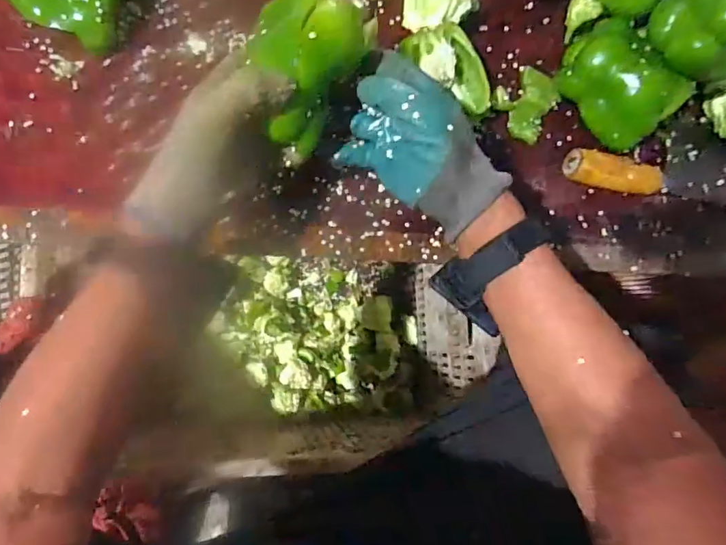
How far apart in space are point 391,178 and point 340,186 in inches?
3.03

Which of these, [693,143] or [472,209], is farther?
[693,143]

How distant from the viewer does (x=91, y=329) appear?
29.3 centimetres

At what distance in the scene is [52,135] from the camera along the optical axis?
412 mm

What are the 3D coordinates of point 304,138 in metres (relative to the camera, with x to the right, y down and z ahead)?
(-0.046, -0.100, 0.362)

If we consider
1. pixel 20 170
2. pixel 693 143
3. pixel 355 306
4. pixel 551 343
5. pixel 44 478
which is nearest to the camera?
pixel 44 478

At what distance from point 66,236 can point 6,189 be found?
0.07 metres

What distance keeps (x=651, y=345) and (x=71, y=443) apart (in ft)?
2.15

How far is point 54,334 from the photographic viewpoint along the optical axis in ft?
0.93

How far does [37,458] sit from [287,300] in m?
0.52

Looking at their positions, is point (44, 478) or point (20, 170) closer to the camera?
point (44, 478)

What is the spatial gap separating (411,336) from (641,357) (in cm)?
46.1

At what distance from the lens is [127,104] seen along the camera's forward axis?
1.412 ft

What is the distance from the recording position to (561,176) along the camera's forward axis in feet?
1.66

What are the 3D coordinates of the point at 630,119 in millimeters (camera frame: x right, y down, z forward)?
(233, -136, 481)

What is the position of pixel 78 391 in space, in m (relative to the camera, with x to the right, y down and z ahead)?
(-0.178, 0.075, 0.278)

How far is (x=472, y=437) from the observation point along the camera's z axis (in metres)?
0.41

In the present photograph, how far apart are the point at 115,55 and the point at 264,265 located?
382 millimetres

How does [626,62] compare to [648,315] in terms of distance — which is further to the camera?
[648,315]

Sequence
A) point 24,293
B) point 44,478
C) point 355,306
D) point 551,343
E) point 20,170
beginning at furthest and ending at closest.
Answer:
point 355,306
point 24,293
point 20,170
point 551,343
point 44,478

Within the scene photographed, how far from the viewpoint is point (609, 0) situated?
18.84 inches

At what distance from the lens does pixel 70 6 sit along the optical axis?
1.326 ft

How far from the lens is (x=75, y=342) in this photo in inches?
11.30
